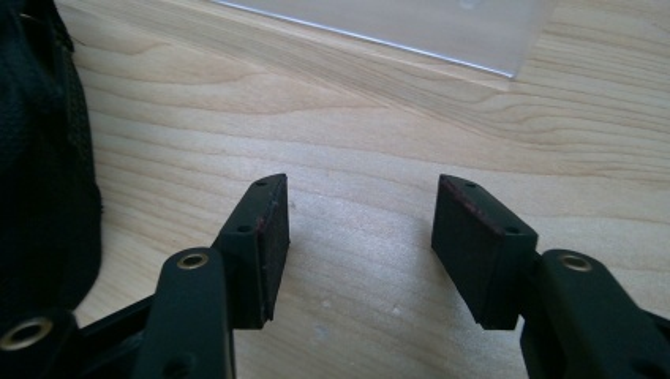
1. How far apart, point to point, are the cap at x=38, y=158 and point x=610, y=150? Measure in meters. Return JSON.
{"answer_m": 0.193}
2. Which one is less deep in the scene, point x=626, y=116 or the cap at x=38, y=158? Return JSON.
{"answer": "cap at x=38, y=158"}
3. So how far away from us is point x=460, y=35 in this picture? Measure in meters. Return JSON.
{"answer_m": 0.156}
4. Looking at this photo, what's the depth of point x=16, y=199? Measure in meters. Return JSON.
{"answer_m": 0.089}
5. At what distance from the camera does point x=105, y=60 appear? Measure in meters. Return JSON.
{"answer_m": 0.169}
6. Estimate the camera's range to point x=610, y=150. Measure in meters. Return JSON.
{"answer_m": 0.132}
